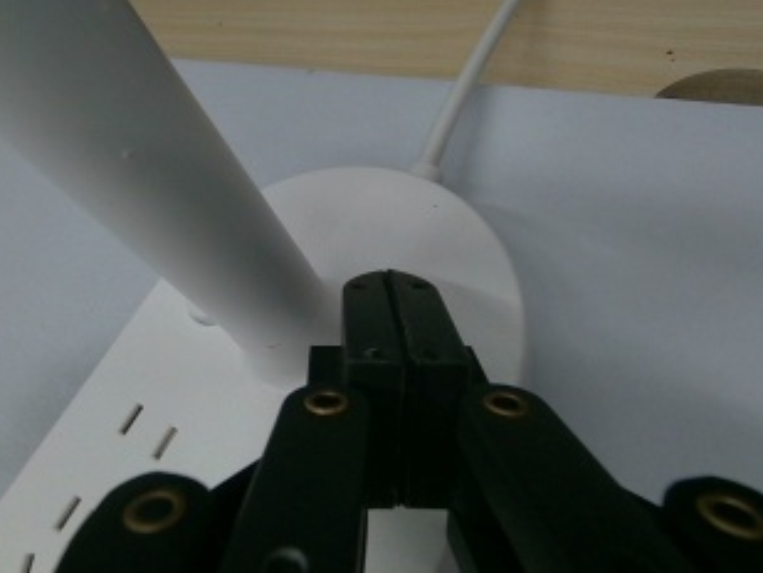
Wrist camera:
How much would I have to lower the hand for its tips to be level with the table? Roughly 1.5 inches
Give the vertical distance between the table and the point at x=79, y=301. Roughly 0.0 inches
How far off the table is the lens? Roughly 5.3 inches
